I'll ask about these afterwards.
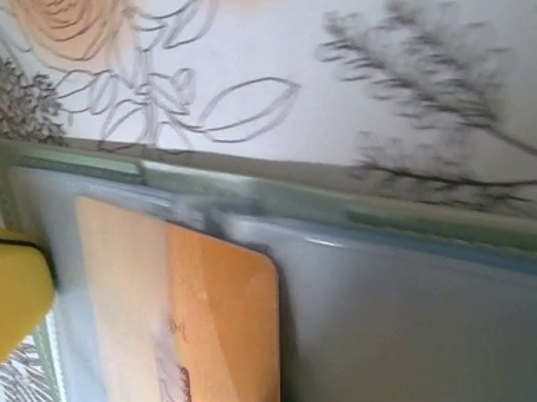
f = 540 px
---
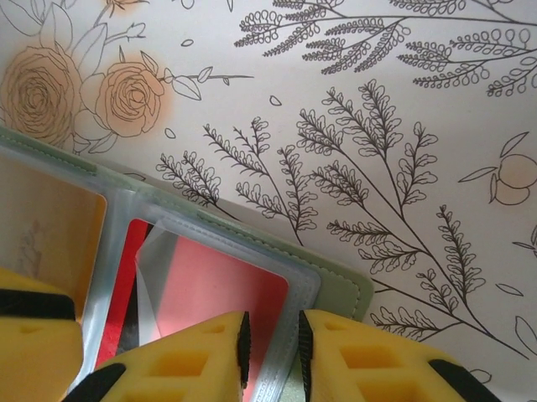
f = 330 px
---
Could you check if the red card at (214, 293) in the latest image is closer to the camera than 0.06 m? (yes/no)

No.

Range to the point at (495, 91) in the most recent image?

It's 0.084 m away.

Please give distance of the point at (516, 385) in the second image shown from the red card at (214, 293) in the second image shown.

Straight line: 0.088 m.

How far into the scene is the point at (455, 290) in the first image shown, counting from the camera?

Around 0.070 m.

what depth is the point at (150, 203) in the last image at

It's roughly 0.109 m from the lens.

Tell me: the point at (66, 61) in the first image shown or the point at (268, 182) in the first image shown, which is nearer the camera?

The point at (268, 182) in the first image shown is the nearer one.

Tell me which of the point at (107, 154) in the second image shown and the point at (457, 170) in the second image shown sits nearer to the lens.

the point at (457, 170) in the second image shown

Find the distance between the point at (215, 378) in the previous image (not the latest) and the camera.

0.102 m, roughly.

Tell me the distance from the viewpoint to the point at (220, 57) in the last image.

It's 0.104 m away.

